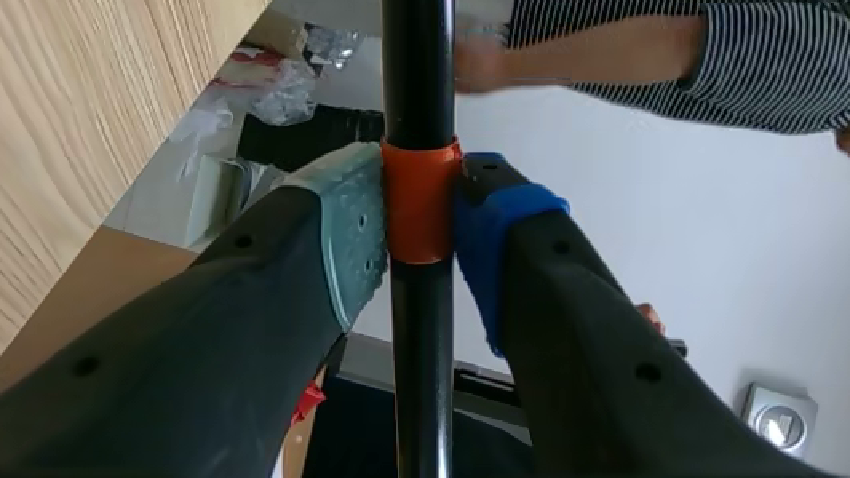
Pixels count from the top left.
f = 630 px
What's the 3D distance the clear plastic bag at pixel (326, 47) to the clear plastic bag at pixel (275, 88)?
21.1 cm
